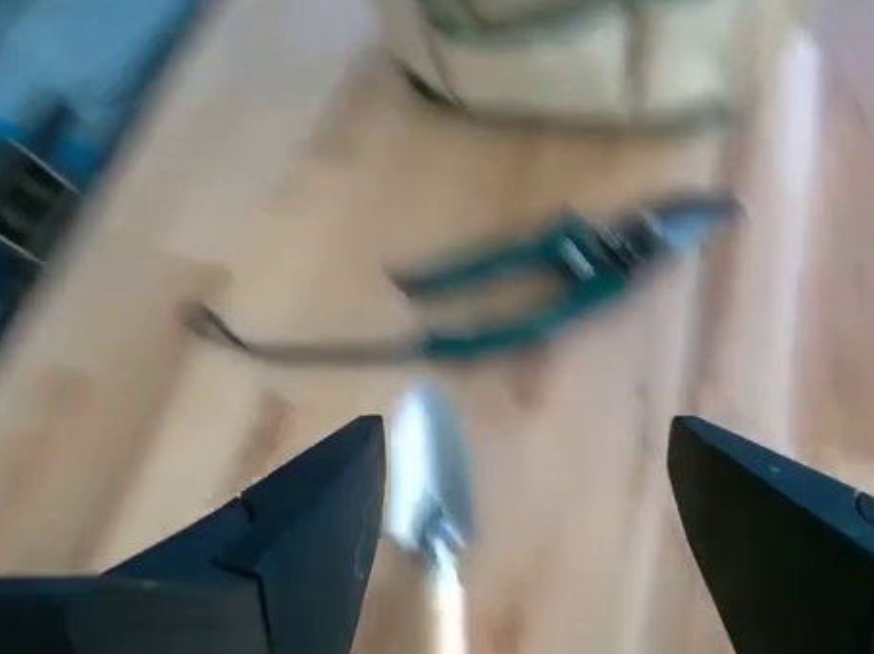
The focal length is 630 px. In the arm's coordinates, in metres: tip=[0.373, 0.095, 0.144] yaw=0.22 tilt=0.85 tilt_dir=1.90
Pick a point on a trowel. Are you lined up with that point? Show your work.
Trowel: pixel (426, 522)
Spot straight below the gripper: (556, 558)
Offset right in the image ≈ -0.051 m
Offset up in the image ≈ 0.014 m
Image right, in the arm's axes = (cos(yaw), sin(yaw)) = (cos(0.22), sin(0.22)) = (0.976, 0.218)
Image up, in the arm's axes = (-sin(yaw), cos(yaw)) = (-0.218, 0.976)
Move = offset right * image right + offset up * image up = -0.051 * (0.976, 0.218) + 0.014 * (-0.218, 0.976) = (-0.053, 0.003) m
New position = tip + move = (0.373, 0.095) + (-0.053, 0.003) = (0.320, 0.098) m
Length of the move = sqrt((-0.053)^2 + 0.003^2) = 0.053 m
Lined up (within 0.02 m)? 0.053 >= 0.02, so no
